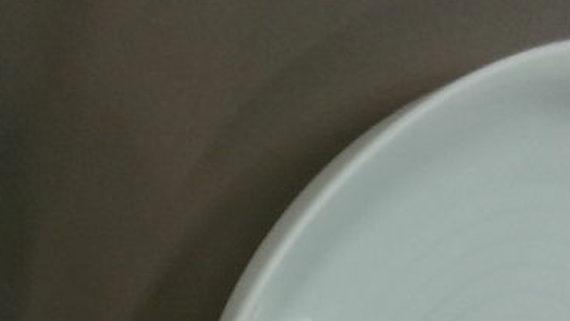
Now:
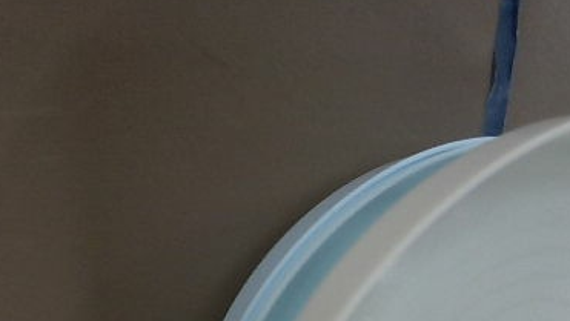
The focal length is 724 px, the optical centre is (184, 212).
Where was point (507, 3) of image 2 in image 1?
out of view
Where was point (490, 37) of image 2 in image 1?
out of view
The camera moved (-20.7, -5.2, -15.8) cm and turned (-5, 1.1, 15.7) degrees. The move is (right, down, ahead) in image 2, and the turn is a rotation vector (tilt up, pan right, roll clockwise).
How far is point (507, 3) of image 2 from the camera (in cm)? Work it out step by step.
Match in image 1: out of view, so can't triangulate
Depth ≈ 22.6 cm
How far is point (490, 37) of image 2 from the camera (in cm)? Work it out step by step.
Match in image 1: out of view, so can't triangulate
Depth ≈ 22.6 cm
